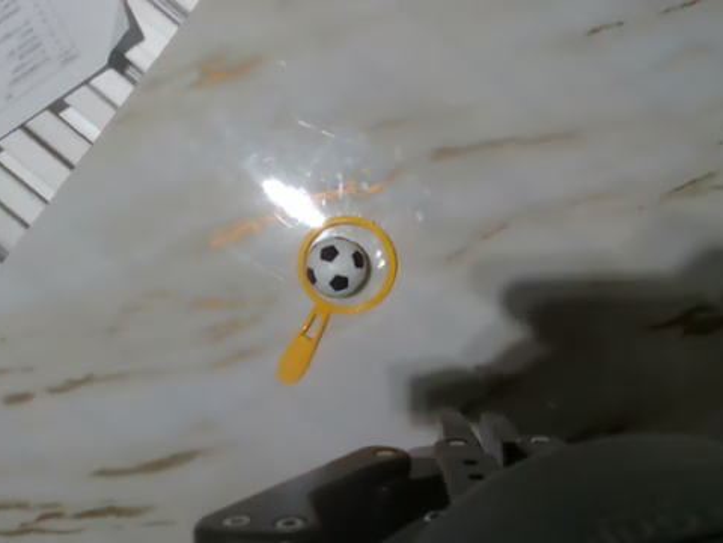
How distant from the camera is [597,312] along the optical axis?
412 mm

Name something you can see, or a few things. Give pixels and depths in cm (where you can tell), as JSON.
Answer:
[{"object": "ball", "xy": [342, 266], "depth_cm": 38.2}, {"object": "ring", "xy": [386, 281]}]

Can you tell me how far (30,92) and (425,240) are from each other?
25.8cm

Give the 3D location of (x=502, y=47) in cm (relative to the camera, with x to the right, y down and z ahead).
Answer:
(8.4, -13.3, 40.8)

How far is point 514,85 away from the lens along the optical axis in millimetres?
408

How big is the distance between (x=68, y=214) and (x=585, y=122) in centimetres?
31.8

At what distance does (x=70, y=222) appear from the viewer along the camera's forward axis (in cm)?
42.0

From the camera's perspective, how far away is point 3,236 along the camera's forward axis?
42.3 centimetres

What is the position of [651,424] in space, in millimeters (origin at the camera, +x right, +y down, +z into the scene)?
(175, 92, 414)

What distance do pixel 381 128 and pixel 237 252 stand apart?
116 mm

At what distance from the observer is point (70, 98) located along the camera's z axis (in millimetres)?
420

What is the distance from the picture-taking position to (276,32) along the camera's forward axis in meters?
0.41

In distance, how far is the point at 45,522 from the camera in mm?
427

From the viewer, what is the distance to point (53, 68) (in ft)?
1.37

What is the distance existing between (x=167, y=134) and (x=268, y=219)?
8.0 centimetres
